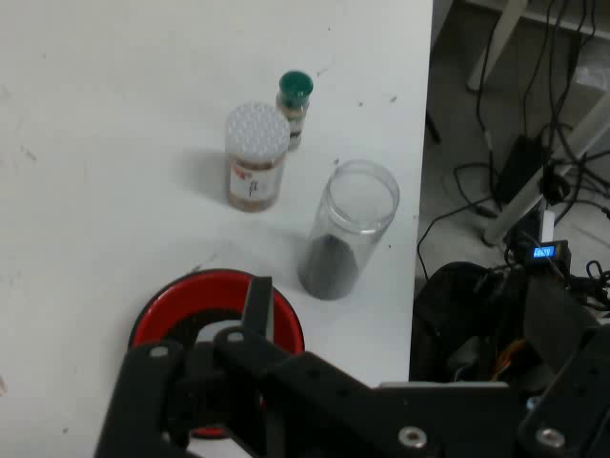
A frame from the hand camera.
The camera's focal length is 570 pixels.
I'm wondering whether the white lid is less wide than 3cm.
1. Yes
2. No
2
Estimate, in the real 3D scene, the distance from the small green-capped spice bottle at x=295, y=83 to the red bowl at x=219, y=290.
1. 12.2cm
2. 23.5cm
2
